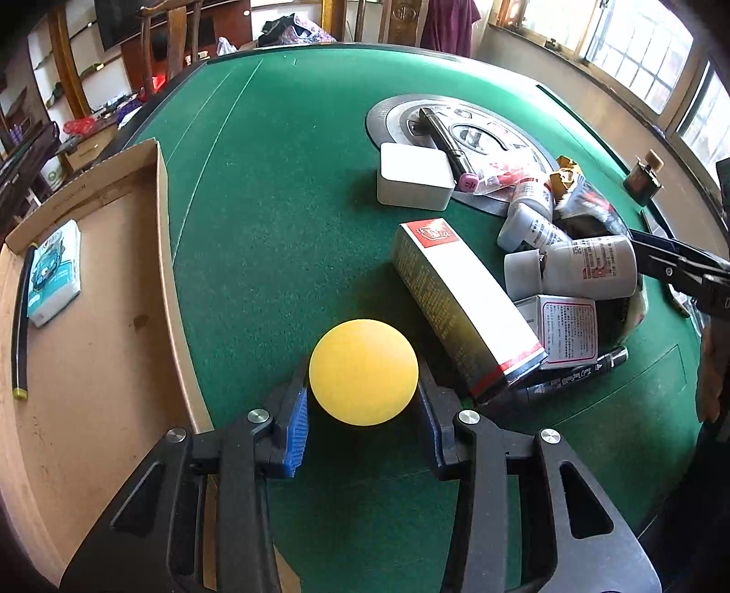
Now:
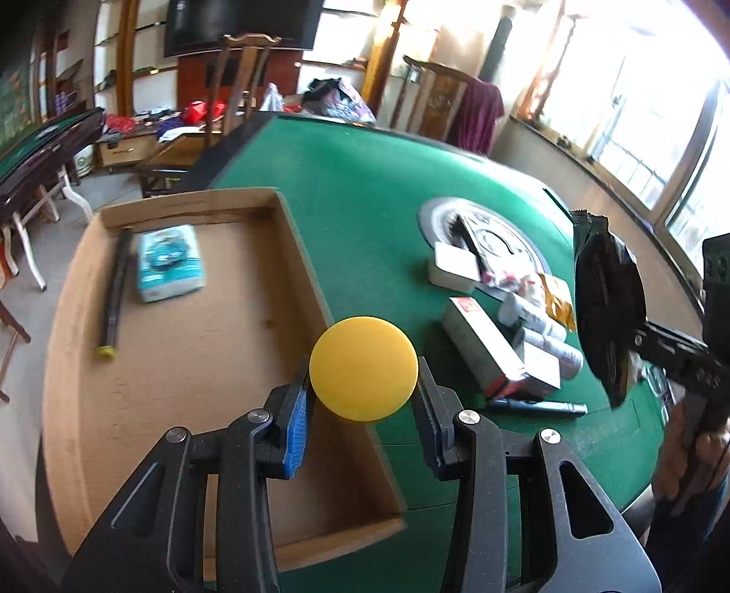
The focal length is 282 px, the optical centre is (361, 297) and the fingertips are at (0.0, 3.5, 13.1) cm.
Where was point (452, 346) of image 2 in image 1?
[410, 300]
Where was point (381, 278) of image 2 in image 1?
[311, 214]
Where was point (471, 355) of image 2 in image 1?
[440, 317]
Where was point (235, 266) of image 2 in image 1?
[114, 255]
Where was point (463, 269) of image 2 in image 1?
[428, 174]
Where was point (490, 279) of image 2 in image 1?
[472, 184]
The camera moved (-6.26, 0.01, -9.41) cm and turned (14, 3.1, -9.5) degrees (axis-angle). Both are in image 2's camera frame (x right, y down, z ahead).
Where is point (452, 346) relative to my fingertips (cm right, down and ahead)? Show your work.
In image 1: (410, 300)
Lens distortion: small
Corrected for the turn = (410, 300) rotated by (-14, -3.1, 9.5) degrees = (389, 377)
Shift in x = 389 − 452 = -63 px
Pixels from centre = 389 − 361 = 28 px
Depth = (focal length × move right − pixels from centre × move ahead) / shift = (282 × (-6.26) − 28 × (-9.41)) / (-63) = (-1765.32 − (-263.48)) / (-63) = -1501.84 / (-63) = 23.8 cm
Right of the camera ≈ 8.0 cm
Down from the camera ≈ 4.4 cm
Offset = (right, down, depth) − fingertips = (8.0, 4.4, 23.8) − (0.0, 3.5, 13.1) = (8.0, 0.9, 10.7) cm
Would the fingertips close on that exact spot? no
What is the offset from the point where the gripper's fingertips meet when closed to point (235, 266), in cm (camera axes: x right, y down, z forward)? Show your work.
In image 1: (114, 255)
Lens distortion: too large to triangulate
Depth ≈ 22.8 cm
Right of the camera ≈ -11.0 cm
Down from the camera ≈ -2.7 cm
Offset = (right, down, depth) − fingertips = (-11.0, -2.7, 22.8) − (0.0, 3.5, 13.1) = (-11.0, -6.2, 9.7) cm
Would the fingertips close on that exact spot? no
